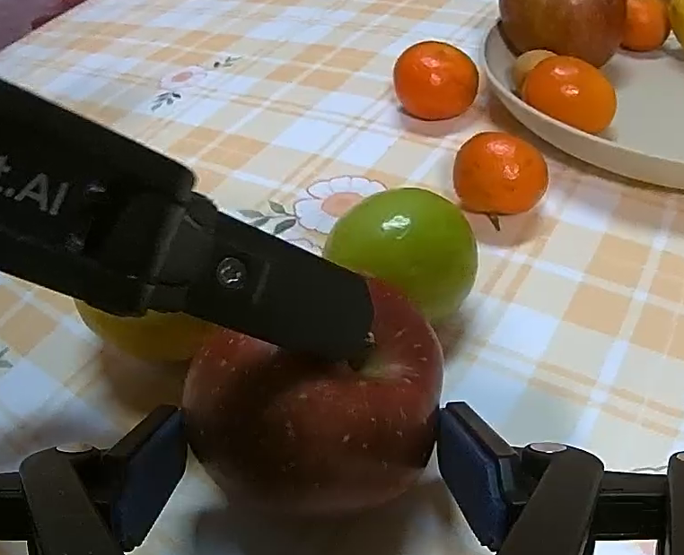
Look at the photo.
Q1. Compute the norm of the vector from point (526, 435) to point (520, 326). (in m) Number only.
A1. 0.042

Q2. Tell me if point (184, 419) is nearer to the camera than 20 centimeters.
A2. yes

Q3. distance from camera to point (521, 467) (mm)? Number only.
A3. 102

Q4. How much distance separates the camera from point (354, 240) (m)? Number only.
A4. 0.196

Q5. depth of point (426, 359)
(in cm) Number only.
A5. 13.6

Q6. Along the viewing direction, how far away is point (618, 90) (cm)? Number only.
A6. 30.5

